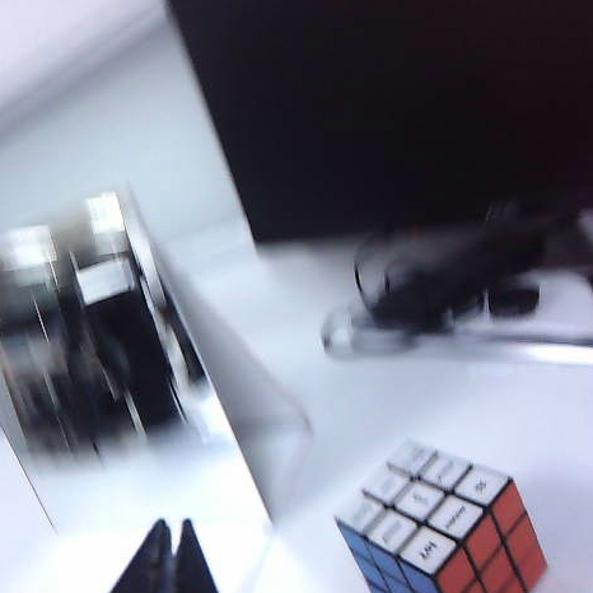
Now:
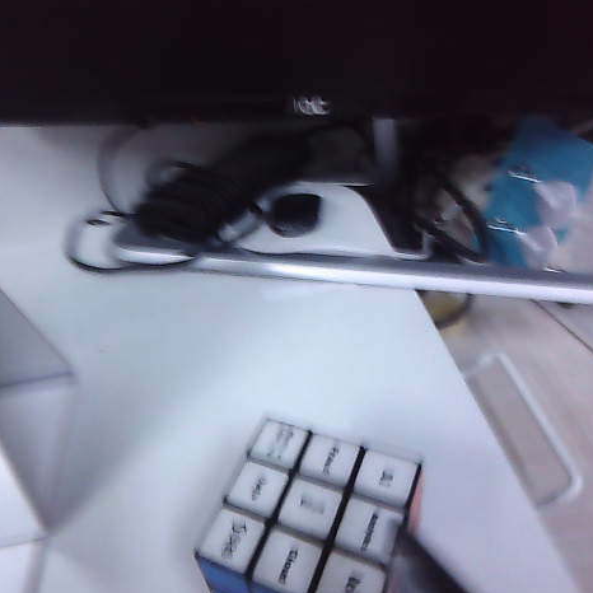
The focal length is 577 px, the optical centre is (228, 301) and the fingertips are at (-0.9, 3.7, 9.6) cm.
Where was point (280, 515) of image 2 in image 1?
[397, 504]
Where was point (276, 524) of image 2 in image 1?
[392, 508]
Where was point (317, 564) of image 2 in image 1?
[411, 533]
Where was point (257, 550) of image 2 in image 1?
[375, 521]
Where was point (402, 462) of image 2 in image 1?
[497, 476]
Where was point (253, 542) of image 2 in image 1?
[373, 516]
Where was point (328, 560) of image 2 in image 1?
[419, 532]
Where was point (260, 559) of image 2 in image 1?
[376, 528]
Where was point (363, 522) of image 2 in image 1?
[452, 512]
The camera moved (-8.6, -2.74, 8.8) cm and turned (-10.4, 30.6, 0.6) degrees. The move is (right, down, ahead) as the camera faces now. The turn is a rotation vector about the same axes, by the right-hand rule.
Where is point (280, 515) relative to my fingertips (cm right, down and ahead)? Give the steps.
Match in image 1: (397, 504)
Lens distortion: small
Without the rotation = (397, 504) rotated by (10.4, -30.6, -0.6) degrees = (81, 389)
Disparity in x = 81 - 280 = -199 px
Pixels from centre = 81 - 228 = -147 px
Depth = (focal length * move right - pixels from centre * move ahead) / disparity = (577 * (-8.6) - (-147) * 8.8) / (-199) = (-4962.2 - (-1293.6)) / (-199) = -3668.6 / (-199) = 18.4 cm
Right of the camera = (x - centre x) * depth / focal length = (280 - 228) * 18.4 / 577 = 1.7 cm
Down from the camera = (y - centre y) * depth / focal length = (515 - 301) * 18.4 / 577 = 6.8 cm
Offset = (right, down, depth) - fingertips = (1.7, 6.8, 18.4) - (-0.9, 3.7, 9.6) = (2.6, 3.1, 8.8) cm
If I closed now, would that point be between the fingertips? no
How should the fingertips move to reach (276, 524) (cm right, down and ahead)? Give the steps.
Match in image 1: (392, 508)
Lens distortion: small
Without the rotation = (392, 508) rotated by (10.4, -30.6, -0.6) degrees = (77, 393)
Disparity in x = 77 - 276 = -199 px
Pixels from centre = 77 - 228 = -151 px
Depth = (focal length * move right - pixels from centre * move ahead) / disparity = (577 * (-8.6) - (-151) * 8.8) / (-199) = (-4962.2 - (-1328.8)) / (-199) = -3633.4 / (-199) = 18.3 cm
Right of the camera = (x - centre x) * depth / focal length = (276 - 228) * 18.3 / 577 = 1.5 cm
Down from the camera = (y - centre y) * depth / focal length = (524 - 301) * 18.3 / 577 = 7.1 cm
Offset = (right, down, depth) - fingertips = (1.5, 7.1, 18.3) - (-0.9, 3.7, 9.6) = (2.4, 3.4, 8.7) cm
If I closed now, would that point be between the fingertips? no
